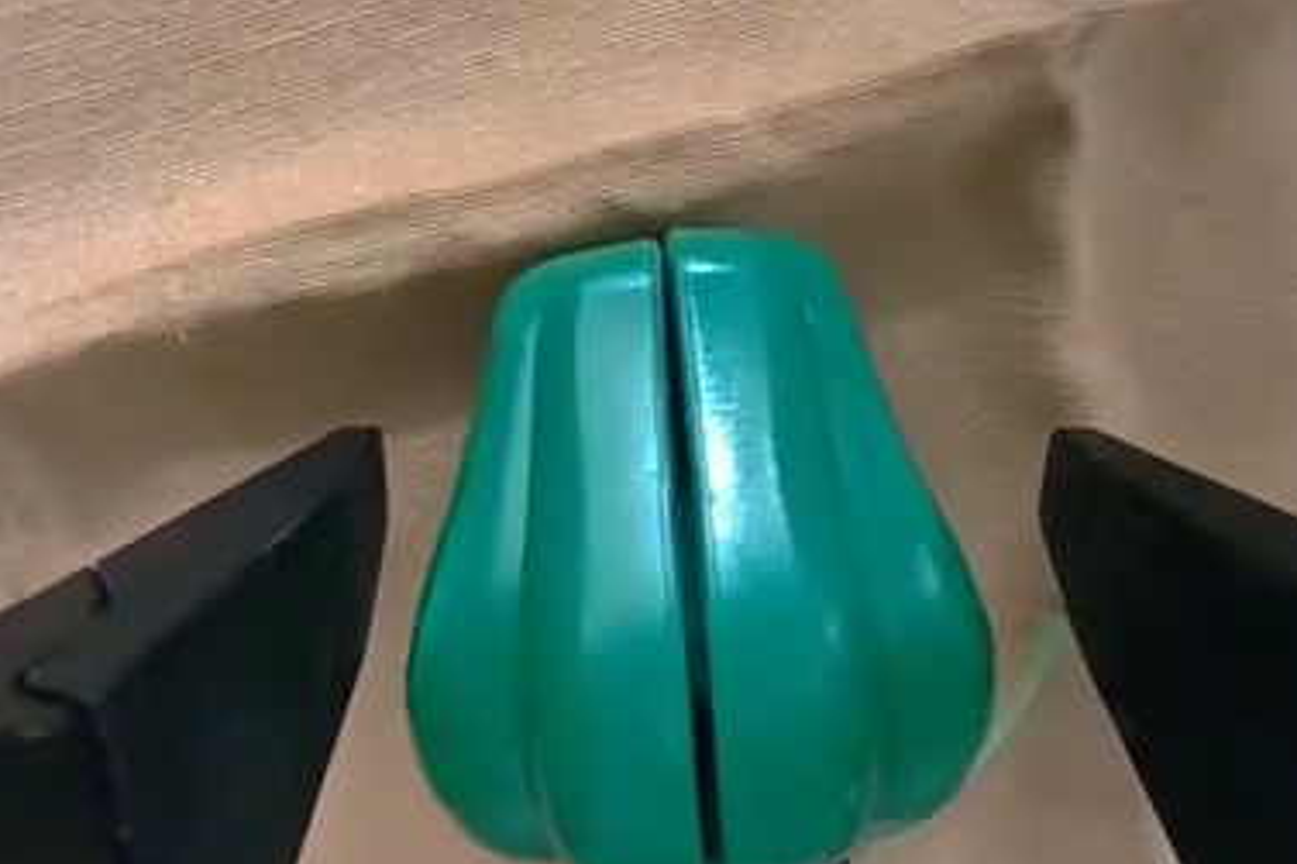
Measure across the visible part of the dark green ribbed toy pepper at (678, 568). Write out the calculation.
Actual span ≈ 4.3 cm
Opposite edges: (418, 622), (940, 514)
Apparent span = √((940 - 418)² + (622 - 514)²) = 533 px
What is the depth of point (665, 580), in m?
0.082
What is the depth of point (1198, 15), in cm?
10.8
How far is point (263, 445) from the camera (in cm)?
11.5
